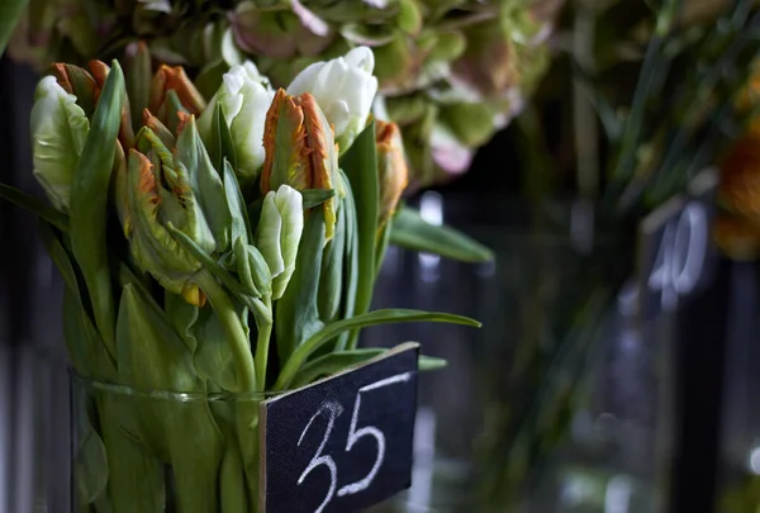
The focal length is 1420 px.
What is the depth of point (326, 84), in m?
0.620
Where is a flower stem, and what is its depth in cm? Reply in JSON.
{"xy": [231, 328], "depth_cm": 60.2}
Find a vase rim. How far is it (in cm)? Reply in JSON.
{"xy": [170, 393], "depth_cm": 61.8}
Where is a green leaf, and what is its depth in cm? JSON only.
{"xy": [98, 203], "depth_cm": 60.8}
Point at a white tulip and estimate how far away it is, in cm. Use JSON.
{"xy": [57, 139], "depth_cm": 60.2}
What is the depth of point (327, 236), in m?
0.633
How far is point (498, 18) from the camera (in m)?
0.787
